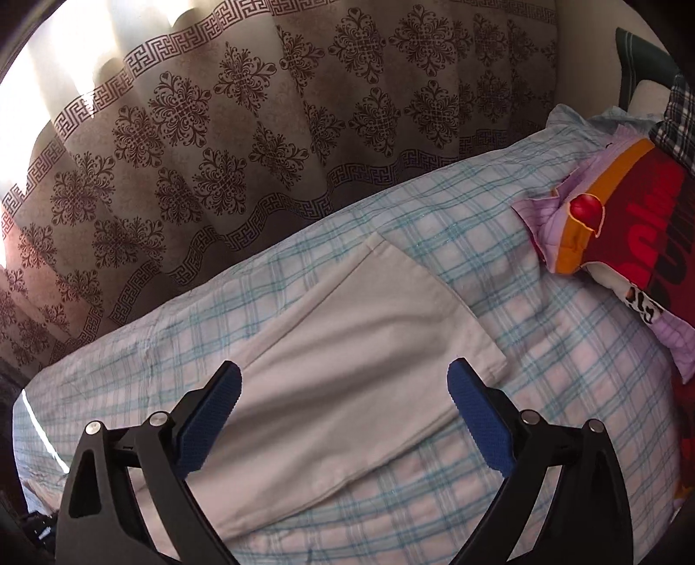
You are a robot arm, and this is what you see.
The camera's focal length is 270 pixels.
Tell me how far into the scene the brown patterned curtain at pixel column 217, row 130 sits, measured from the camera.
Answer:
355 millimetres
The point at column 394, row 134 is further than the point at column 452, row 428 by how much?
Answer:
304 millimetres
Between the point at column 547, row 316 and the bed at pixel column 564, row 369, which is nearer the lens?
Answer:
the bed at pixel column 564, row 369
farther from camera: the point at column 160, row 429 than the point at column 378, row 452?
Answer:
no
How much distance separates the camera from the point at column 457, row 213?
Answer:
223 millimetres
